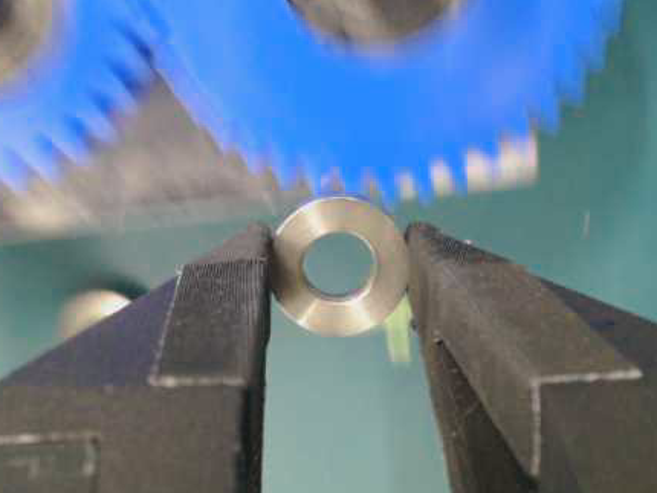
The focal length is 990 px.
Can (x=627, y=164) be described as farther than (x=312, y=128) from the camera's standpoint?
Yes

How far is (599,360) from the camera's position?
100mm

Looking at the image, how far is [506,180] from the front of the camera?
0.820 ft

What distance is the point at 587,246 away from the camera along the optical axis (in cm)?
25.7

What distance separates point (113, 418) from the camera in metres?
0.086

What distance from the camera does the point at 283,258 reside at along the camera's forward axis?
0.169m

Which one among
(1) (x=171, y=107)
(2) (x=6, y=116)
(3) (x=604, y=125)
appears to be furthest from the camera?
(3) (x=604, y=125)

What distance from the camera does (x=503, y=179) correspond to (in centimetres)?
25.0

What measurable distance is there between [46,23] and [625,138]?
0.481 feet

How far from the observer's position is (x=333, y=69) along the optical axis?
17.2cm

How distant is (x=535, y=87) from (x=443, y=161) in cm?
2.0

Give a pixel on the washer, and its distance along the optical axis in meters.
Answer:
(343, 266), 0.253 meters

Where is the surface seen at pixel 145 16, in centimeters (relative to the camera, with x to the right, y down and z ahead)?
(-3.1, -3.9, 16.7)

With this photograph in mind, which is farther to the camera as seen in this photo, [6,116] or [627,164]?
[627,164]

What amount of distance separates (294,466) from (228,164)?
9.3 cm

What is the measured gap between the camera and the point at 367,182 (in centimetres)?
17.9

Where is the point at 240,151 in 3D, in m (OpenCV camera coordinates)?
(-0.019, -0.021, 0.218)

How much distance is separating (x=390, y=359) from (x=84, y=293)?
0.081 m
